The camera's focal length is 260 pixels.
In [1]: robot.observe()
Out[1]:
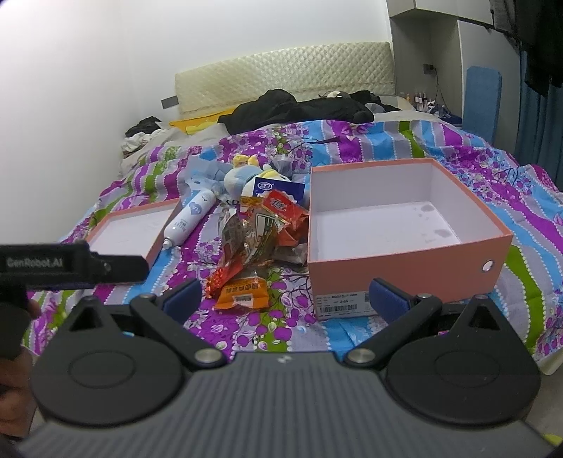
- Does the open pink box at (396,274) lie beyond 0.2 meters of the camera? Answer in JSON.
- {"answer": true}
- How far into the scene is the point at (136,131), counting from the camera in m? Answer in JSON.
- {"answer_m": 1.871}
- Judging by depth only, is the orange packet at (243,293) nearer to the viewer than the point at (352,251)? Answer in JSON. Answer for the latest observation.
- {"answer": true}
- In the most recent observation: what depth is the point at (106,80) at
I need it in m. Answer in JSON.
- {"answer_m": 1.523}
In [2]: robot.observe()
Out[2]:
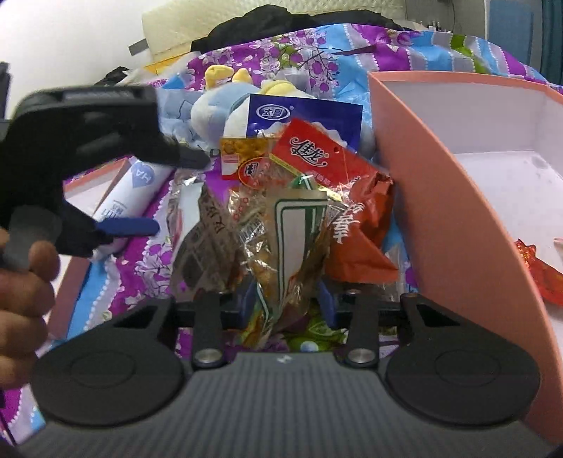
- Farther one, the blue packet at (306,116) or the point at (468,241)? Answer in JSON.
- {"answer": "blue packet at (306,116)"}
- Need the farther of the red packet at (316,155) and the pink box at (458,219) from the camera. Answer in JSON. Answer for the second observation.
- {"answer": "red packet"}
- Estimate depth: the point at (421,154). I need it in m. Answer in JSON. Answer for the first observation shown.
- {"answer_m": 0.802}
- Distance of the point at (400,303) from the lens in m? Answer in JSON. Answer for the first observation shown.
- {"answer_m": 0.095}
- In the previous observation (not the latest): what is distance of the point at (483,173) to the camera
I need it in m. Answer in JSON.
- {"answer_m": 0.664}
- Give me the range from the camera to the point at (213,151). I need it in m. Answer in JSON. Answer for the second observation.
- {"answer_m": 0.396}
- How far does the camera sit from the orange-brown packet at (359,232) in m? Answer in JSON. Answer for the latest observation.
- {"answer_m": 0.153}
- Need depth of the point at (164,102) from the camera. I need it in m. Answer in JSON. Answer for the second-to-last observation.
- {"answer_m": 2.023}
